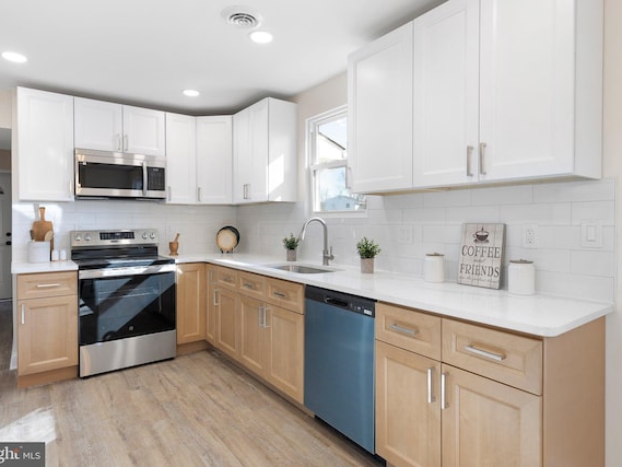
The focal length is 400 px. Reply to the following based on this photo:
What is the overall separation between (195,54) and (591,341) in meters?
2.85

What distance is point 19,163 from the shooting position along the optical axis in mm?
3228

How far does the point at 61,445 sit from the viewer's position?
7.27 feet

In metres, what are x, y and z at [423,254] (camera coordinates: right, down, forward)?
(0.71, 0.13, 2.47)

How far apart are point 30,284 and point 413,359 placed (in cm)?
283

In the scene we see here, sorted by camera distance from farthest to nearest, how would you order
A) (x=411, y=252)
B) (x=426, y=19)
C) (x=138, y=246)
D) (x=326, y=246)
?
(x=138, y=246) > (x=326, y=246) > (x=411, y=252) > (x=426, y=19)

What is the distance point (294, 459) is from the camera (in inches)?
81.7

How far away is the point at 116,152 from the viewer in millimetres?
3588

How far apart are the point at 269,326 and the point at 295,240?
959mm

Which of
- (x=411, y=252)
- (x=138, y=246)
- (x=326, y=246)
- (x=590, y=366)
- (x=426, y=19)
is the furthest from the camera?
(x=138, y=246)

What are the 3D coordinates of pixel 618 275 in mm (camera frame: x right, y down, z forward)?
(1273, 172, 1616)

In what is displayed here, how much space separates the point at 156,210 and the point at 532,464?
3.84 meters

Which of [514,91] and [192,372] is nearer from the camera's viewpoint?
[514,91]

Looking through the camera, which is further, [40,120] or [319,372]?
[40,120]

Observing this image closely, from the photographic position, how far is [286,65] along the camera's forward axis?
297 centimetres

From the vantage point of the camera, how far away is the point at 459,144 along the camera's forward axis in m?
1.87

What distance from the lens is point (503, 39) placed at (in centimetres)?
168

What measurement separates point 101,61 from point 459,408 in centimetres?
319

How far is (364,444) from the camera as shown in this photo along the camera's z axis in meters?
2.00

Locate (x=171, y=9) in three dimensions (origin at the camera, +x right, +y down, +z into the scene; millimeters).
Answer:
(-779, -1249, 2226)

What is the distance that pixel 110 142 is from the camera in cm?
358

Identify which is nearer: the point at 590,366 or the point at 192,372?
the point at 590,366

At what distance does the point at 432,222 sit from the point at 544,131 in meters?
0.93
